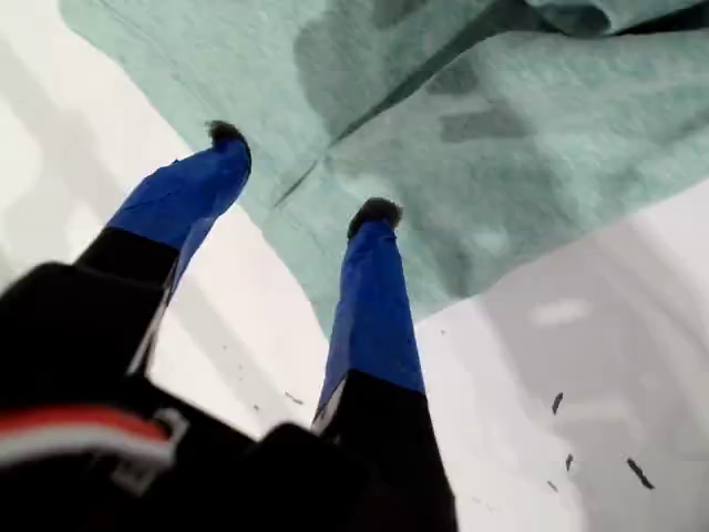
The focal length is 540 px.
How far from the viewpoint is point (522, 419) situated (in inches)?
10.74

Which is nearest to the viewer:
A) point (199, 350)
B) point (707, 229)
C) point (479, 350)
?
point (707, 229)

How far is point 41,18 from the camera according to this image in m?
0.286

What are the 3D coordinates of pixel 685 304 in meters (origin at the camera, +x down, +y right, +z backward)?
(0.015, 0.130, -0.213)

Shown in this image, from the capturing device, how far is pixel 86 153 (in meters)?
0.325

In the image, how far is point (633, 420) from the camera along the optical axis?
0.243 meters

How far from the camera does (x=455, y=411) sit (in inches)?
11.48

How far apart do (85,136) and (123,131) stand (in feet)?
0.107

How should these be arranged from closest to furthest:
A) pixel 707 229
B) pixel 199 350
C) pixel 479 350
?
pixel 707 229 < pixel 479 350 < pixel 199 350

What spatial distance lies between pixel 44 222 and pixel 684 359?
0.387 m

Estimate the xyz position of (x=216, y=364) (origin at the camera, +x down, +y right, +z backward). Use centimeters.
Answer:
(6.5, -9.0, -36.3)

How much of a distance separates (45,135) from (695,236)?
0.344m

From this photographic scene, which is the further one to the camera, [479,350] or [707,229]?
[479,350]

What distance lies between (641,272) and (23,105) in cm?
34.4

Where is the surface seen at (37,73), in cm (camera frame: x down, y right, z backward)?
(-10.8, -17.7, -30.9)

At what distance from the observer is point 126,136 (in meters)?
0.303

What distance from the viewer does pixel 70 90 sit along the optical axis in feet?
0.996

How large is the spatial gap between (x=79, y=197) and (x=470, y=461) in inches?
11.31

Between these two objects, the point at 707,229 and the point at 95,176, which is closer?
the point at 707,229

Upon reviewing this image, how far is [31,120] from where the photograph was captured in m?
0.331

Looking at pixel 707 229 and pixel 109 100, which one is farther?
pixel 109 100

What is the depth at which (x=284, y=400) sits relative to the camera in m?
0.348

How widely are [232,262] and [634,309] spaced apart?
0.206m
